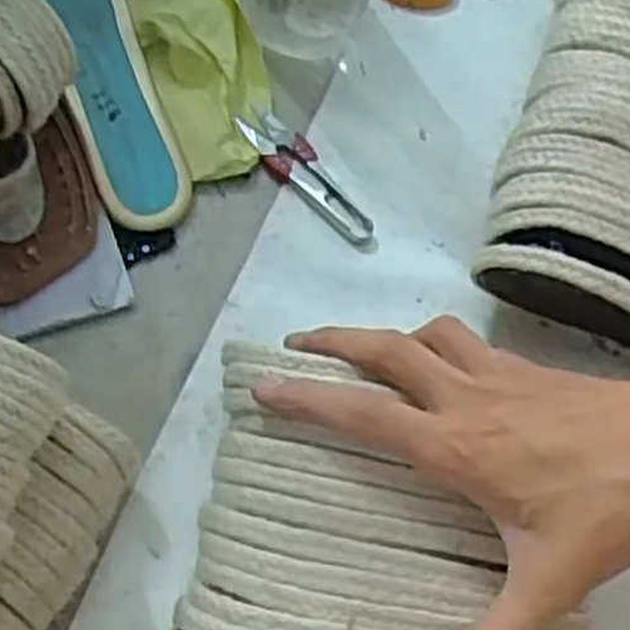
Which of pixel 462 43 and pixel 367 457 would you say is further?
pixel 462 43

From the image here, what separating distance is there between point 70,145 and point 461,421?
0.866 feet

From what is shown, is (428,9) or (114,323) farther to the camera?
(428,9)

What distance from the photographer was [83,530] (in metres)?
0.41

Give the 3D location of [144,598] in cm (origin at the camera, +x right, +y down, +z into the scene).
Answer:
(-7.6, 12.6, 44.0)

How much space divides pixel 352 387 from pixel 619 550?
0.12m

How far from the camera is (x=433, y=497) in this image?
0.41 metres

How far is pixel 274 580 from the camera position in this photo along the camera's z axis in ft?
1.26

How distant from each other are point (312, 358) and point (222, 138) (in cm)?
16.1

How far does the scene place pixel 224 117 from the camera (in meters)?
0.54

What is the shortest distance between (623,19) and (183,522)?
0.33 m

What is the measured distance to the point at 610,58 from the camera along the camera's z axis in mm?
490

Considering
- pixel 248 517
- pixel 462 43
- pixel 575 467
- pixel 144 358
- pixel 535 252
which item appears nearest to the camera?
pixel 575 467

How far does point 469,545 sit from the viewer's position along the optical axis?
1.334 feet

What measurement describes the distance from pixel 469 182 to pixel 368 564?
0.774ft

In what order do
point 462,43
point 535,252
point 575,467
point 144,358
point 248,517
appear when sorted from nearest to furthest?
point 575,467
point 248,517
point 535,252
point 144,358
point 462,43

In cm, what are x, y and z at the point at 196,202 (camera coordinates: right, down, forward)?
(-6.3, -6.0, 52.7)

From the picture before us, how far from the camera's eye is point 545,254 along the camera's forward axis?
1.473 feet

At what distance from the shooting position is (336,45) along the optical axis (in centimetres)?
57.2

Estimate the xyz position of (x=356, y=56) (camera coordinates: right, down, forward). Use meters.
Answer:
(0.024, -0.148, 0.572)

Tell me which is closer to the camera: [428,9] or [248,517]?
[248,517]

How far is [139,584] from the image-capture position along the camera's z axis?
0.44 m

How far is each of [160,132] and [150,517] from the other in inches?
8.01
